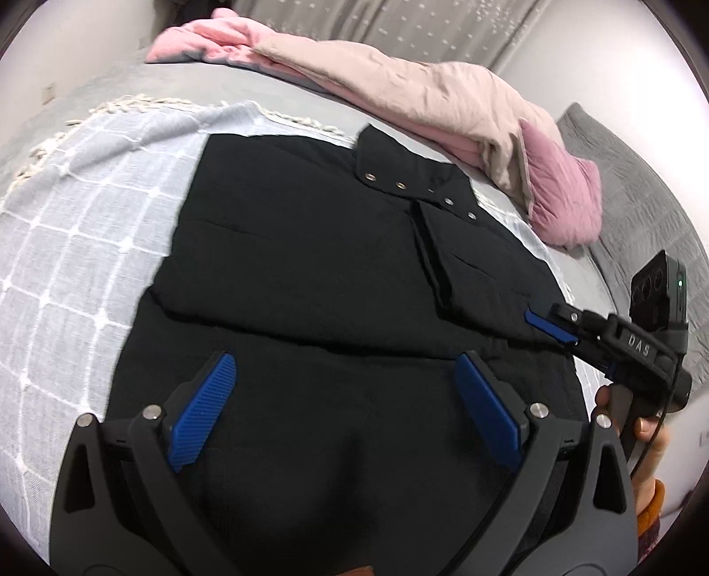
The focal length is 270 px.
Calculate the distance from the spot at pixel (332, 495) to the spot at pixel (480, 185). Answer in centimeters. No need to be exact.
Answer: ~66 centimeters.
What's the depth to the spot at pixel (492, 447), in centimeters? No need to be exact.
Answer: ~7 centimeters.
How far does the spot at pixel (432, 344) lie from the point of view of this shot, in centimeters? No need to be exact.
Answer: ~22 centimeters.
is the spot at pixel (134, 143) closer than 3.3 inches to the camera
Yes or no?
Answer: No.
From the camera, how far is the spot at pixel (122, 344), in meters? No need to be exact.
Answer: ~0.13 meters.
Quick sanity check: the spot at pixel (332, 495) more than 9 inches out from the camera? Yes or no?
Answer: No.
